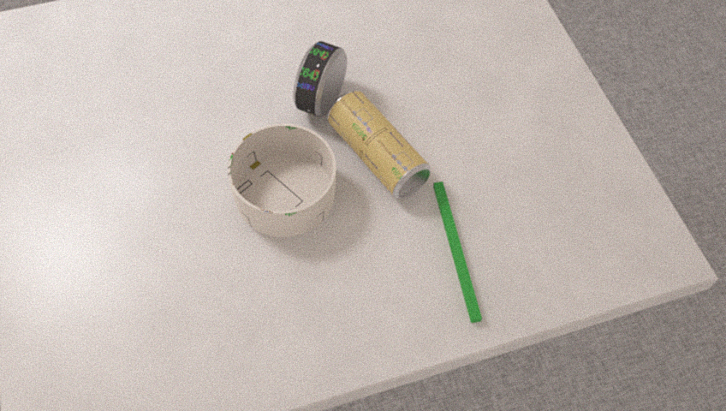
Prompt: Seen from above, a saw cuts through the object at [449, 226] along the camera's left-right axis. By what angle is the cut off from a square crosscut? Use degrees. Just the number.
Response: 13

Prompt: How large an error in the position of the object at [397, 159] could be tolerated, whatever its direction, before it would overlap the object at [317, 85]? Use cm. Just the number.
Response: 0.7

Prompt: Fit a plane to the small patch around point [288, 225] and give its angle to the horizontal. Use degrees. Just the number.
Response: 88

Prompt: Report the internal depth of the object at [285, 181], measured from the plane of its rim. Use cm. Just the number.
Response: 4.9

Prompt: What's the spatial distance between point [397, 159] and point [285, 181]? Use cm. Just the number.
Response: 13.3

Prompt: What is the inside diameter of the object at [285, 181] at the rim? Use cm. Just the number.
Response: 11.1

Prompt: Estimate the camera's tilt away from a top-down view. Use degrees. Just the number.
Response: 31

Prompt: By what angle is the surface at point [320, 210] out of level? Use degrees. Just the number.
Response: 88

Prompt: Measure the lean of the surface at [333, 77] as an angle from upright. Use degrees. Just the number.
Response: 0

